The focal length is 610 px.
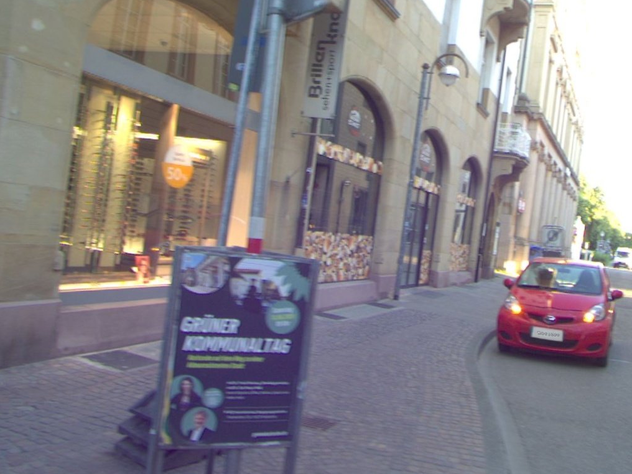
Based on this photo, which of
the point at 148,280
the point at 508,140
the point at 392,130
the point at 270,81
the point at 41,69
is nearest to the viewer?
the point at 270,81

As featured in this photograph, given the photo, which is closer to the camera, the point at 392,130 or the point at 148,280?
the point at 148,280

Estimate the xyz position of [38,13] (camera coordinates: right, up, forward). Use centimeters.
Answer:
(-205, 162, 497)

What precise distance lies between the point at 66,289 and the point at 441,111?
10.2 m

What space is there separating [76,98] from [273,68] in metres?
2.95

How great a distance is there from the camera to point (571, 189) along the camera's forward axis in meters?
48.8

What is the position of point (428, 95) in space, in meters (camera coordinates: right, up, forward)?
(2.28, 2.74, 12.11)

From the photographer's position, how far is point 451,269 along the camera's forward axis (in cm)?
1725

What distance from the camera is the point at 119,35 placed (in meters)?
8.76

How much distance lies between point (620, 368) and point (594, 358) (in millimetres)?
508

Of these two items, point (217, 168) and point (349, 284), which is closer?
point (217, 168)

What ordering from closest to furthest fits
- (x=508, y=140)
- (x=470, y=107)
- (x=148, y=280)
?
(x=148, y=280) → (x=470, y=107) → (x=508, y=140)

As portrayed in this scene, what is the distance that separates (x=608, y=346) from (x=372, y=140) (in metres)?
6.02

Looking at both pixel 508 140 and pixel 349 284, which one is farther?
pixel 508 140

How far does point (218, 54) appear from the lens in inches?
349

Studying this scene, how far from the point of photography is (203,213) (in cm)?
913

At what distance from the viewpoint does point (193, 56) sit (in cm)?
909

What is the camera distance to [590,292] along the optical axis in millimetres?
9739

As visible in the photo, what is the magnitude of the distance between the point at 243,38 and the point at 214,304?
13.2 feet

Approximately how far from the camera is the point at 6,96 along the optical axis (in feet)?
16.0

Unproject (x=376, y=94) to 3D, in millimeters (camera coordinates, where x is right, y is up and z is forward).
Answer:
(1101, 2428, 10829)

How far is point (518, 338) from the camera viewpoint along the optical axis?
8.32 meters

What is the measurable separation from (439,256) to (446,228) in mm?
785
